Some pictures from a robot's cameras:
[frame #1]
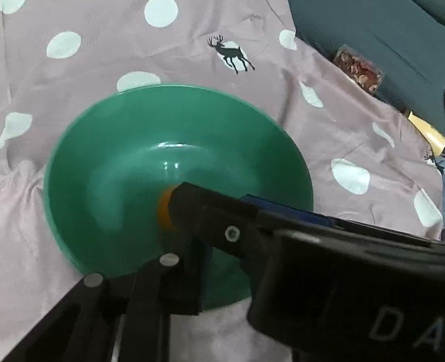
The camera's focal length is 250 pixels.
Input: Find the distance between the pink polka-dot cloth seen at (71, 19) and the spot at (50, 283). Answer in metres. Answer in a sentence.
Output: As the crow flies, the pink polka-dot cloth seen at (71, 19) to the spot at (50, 283) is 0.435 metres.
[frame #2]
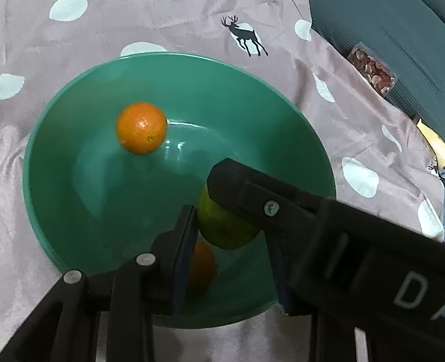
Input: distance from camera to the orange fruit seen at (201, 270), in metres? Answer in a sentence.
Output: Relative to the camera, the orange fruit seen at (201, 270) sits at a depth of 0.154 metres.
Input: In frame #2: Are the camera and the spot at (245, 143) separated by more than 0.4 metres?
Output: no
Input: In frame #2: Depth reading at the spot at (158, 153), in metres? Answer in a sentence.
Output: The spot at (158, 153) is at a depth of 0.226 metres.
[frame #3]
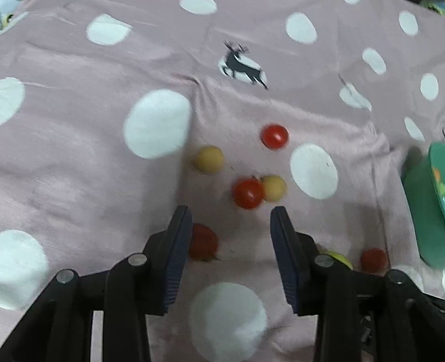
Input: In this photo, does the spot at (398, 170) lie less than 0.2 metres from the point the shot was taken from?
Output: no
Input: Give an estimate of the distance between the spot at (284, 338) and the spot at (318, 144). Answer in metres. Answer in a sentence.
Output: From the spot at (284, 338) to the spot at (318, 144) it is 0.225 metres.
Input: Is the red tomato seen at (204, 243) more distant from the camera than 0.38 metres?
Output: no
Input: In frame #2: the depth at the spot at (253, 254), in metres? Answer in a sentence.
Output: The image puts the spot at (253, 254) at a depth of 0.182 metres.
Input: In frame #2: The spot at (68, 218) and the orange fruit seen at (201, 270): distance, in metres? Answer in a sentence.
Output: The spot at (68, 218) and the orange fruit seen at (201, 270) sit about 0.095 metres from each other.
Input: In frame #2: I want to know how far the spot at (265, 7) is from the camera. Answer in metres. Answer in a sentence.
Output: From where the picture was taken, the spot at (265, 7) is about 0.397 metres away.
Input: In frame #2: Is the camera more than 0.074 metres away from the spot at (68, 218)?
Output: yes
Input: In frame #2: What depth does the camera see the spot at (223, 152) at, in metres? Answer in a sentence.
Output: The distance from the camera to the spot at (223, 152) is 0.245 metres.
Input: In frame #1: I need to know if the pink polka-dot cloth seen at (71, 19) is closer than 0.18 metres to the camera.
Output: no
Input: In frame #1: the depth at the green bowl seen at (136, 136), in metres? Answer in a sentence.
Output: The green bowl seen at (136, 136) appears at a camera distance of 0.246 metres.
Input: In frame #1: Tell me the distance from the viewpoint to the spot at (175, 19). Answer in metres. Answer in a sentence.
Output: From where the picture was taken, the spot at (175, 19) is about 0.396 metres away.
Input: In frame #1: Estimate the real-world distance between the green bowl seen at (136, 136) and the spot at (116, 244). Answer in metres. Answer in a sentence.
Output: distance from the green bowl seen at (136, 136) to the spot at (116, 244) is roughly 0.111 metres
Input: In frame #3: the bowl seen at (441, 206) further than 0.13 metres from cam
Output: yes
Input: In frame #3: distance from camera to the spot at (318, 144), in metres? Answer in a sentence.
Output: The estimated depth of the spot at (318, 144) from the camera is 0.293 metres.
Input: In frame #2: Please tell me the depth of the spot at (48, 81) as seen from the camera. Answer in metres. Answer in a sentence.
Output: The camera sees the spot at (48, 81) at a depth of 0.220 metres.
